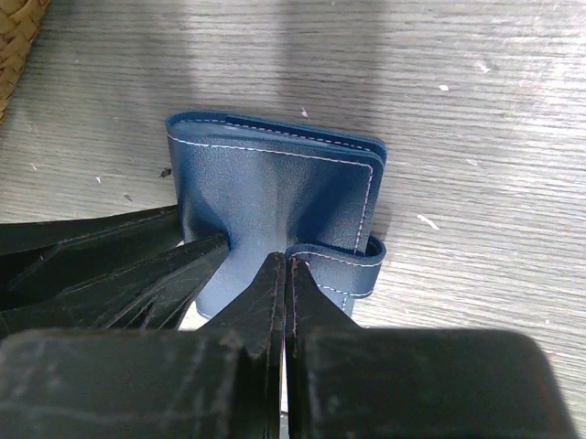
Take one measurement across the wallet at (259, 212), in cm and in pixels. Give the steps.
Physical size: about 7.6 cm
Endpoints: (181, 215), (374, 210)
Apparent size = sqrt((374 - 181)^2 + (215 - 210)^2) = 193 px
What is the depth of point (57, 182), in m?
0.189
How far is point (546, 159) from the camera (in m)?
0.125
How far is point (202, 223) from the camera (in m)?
0.161
